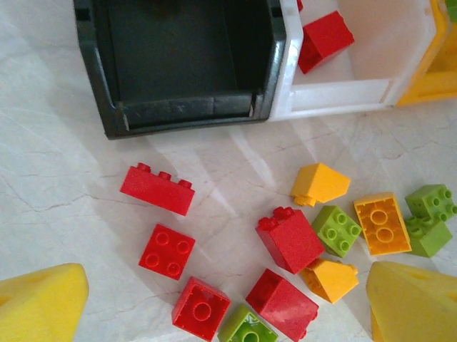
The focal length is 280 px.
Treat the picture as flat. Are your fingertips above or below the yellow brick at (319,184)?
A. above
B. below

B

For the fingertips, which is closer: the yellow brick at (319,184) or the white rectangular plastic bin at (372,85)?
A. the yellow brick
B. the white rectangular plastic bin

A

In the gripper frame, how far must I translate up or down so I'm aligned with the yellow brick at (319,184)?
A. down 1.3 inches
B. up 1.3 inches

A

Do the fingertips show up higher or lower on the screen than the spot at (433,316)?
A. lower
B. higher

B

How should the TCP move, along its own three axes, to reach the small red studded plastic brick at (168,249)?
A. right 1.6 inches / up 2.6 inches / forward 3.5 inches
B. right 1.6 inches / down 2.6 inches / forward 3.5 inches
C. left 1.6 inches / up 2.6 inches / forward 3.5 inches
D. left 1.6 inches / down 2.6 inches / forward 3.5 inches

D

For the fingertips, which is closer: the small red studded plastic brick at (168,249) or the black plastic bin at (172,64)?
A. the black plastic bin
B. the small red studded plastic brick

B

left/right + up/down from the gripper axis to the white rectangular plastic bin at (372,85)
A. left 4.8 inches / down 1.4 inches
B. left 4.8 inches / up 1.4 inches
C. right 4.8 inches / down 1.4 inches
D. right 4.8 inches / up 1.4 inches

D

